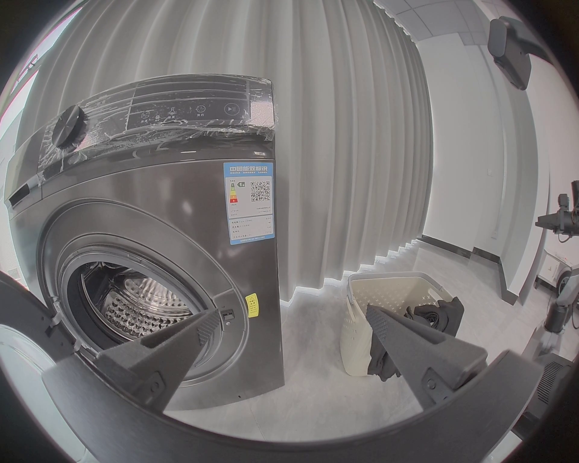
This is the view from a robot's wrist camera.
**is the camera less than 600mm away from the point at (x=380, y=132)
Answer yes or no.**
No.

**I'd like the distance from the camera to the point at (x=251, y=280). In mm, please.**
Approximately 242mm.

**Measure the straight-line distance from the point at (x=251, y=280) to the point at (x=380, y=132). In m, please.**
Approximately 1.231m.

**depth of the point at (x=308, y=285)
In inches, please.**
Approximately 39.1in.

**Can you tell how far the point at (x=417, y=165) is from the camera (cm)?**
Approximately 122.7cm.

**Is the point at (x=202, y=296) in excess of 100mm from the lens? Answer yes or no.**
Yes.

